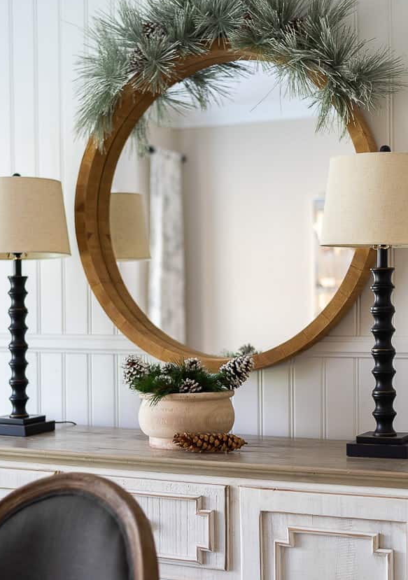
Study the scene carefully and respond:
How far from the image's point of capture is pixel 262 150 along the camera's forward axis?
2.38 meters

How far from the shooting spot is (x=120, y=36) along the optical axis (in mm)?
2505

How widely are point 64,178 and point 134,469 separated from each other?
1.05 metres

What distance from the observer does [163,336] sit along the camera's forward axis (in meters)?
2.48

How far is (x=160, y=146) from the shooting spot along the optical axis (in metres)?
2.51

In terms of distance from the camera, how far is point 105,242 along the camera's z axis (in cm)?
257

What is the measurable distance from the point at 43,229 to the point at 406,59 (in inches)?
42.4

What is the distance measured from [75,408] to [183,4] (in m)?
1.24

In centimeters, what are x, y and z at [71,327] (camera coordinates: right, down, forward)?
(-42, 12, 266)

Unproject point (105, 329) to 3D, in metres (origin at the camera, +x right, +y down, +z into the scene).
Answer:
(-0.30, 0.12, 2.60)

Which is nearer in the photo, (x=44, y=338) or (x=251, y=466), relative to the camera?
(x=251, y=466)

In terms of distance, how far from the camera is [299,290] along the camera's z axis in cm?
233

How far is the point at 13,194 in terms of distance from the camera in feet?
7.80

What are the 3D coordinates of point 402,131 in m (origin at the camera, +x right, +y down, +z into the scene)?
(0.52, -0.41, 2.23)

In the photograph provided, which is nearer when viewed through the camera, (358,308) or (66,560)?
(66,560)

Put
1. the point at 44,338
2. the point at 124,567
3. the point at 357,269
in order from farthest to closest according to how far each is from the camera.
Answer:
the point at 44,338
the point at 357,269
the point at 124,567

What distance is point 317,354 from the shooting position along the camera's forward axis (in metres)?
2.31

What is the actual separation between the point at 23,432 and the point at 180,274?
0.63 meters

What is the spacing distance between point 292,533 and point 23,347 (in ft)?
3.37

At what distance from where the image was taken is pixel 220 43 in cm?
236

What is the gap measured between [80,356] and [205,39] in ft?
3.33

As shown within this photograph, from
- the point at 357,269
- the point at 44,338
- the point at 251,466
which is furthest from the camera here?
the point at 44,338

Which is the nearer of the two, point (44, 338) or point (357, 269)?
point (357, 269)
